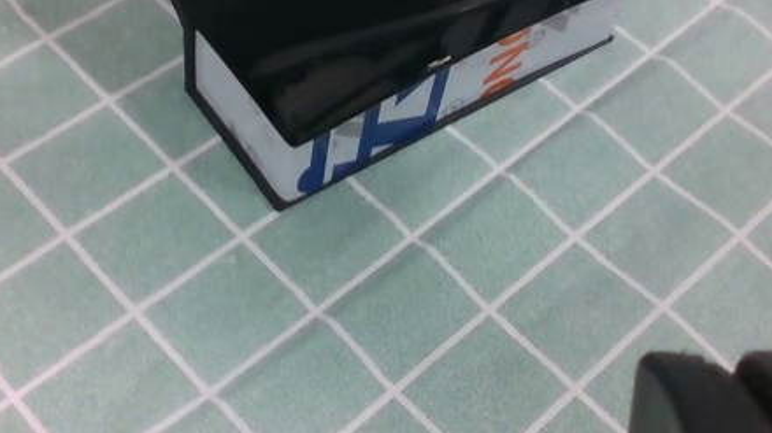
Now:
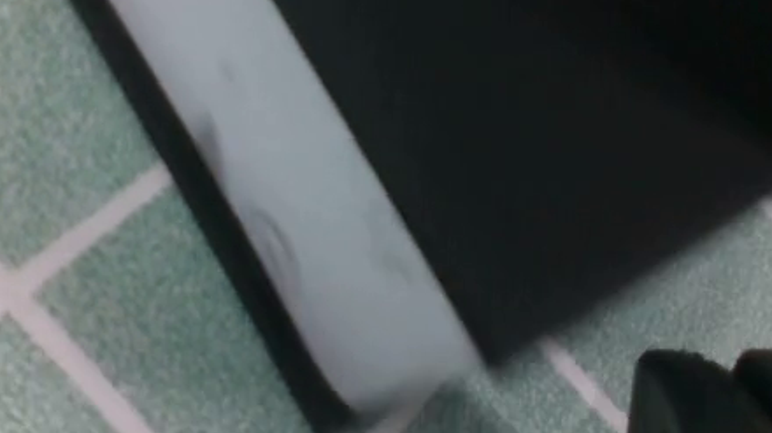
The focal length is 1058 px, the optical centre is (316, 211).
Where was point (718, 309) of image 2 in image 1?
[446, 169]
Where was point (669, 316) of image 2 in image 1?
[422, 171]
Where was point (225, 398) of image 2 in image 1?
[246, 189]
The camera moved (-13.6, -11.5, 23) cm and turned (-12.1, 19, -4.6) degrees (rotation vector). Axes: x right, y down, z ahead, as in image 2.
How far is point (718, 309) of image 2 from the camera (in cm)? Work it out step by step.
Same point in image 1: (446, 169)
Lens distortion: small
Corrected for the turn = (446, 169) rotated by (12.1, -19, 4.6) degrees = (101, -68)
Parallax in x = 101 - 718 = -617 px
Pixels from centre = 101 - 316 = -215 px
Depth = (focal length * move right - pixels from centre * move ahead) / parallax = (1058 * (-13.6) - (-215) * 23) / (-617) = (-14388.8 - (-4945)) / (-617) = -9443.8 / (-617) = 15.3 cm
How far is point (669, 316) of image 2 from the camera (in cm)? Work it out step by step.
Same point in image 1: (422, 171)
Lens distortion: small
Corrected for the turn = (422, 171) rotated by (12.1, -19, 4.6) degrees = (76, -69)
Parallax in x = 76 - 669 = -593 px
Pixels from centre = 76 - 316 = -240 px
Depth = (focal length * move right - pixels from centre * move ahead) / parallax = (1058 * (-13.6) - (-240) * 23) / (-593) = (-14388.8 - (-5520)) / (-593) = -8868.8 / (-593) = 15.0 cm
